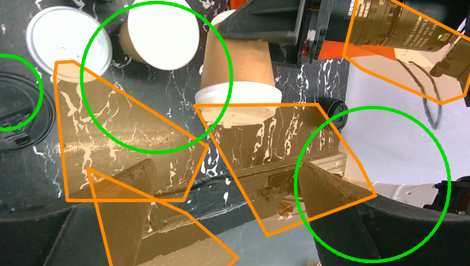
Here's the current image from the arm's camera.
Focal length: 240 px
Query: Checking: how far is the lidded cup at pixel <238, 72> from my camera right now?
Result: 21.9 centimeters
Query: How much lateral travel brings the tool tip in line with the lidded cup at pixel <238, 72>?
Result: 0.9 centimeters to the right
